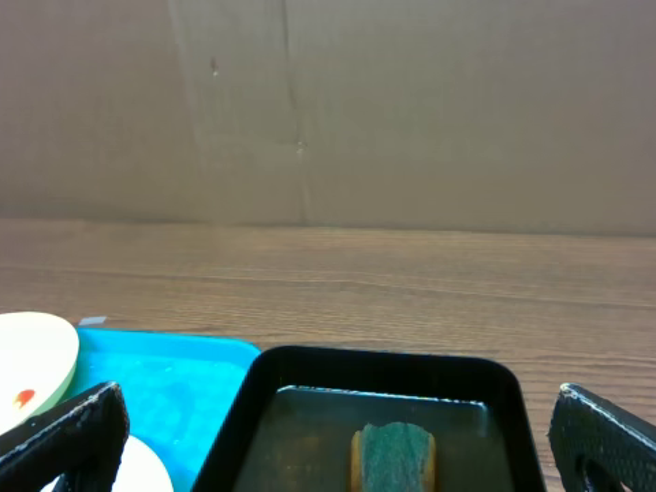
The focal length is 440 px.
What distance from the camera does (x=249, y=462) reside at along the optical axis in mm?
291

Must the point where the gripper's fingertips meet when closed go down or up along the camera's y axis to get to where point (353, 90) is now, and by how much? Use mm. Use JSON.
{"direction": "up", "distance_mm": 228}

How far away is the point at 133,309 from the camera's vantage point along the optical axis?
0.48 metres

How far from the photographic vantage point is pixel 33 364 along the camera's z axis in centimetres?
38.5

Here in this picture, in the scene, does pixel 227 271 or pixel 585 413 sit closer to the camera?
pixel 585 413

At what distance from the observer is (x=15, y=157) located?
2.373ft

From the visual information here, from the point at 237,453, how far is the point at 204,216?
45.9 cm

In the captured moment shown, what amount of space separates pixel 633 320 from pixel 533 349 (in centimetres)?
11.3

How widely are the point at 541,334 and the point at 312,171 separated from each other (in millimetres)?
357

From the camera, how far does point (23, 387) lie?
364 millimetres

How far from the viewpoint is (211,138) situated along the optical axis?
0.62 meters

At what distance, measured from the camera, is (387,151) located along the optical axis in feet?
1.90

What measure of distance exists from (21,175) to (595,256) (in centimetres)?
86.6

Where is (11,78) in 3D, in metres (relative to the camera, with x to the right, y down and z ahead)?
(-0.463, -0.245, 0.651)

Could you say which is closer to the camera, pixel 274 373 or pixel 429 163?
pixel 274 373

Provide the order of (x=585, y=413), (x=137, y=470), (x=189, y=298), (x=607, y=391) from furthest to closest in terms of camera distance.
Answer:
1. (x=189, y=298)
2. (x=607, y=391)
3. (x=137, y=470)
4. (x=585, y=413)

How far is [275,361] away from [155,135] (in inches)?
17.44

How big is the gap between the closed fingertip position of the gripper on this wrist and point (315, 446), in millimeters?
228

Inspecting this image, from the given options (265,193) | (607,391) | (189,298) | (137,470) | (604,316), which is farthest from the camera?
(265,193)

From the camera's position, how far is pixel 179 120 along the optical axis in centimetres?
62.1

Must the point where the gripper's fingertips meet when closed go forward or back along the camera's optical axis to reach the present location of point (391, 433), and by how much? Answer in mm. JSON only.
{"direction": "forward", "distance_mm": 175}

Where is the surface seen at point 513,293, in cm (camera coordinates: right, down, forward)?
(19.5, 5.0, 46.2)

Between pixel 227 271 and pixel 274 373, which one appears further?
pixel 227 271

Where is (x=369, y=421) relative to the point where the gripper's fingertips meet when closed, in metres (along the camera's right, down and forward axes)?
(0.028, 0.090, 0.218)

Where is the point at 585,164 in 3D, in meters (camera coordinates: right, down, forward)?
(0.316, -0.100, 0.535)

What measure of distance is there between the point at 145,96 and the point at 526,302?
1.809 feet

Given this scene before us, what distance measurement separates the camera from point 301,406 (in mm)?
331
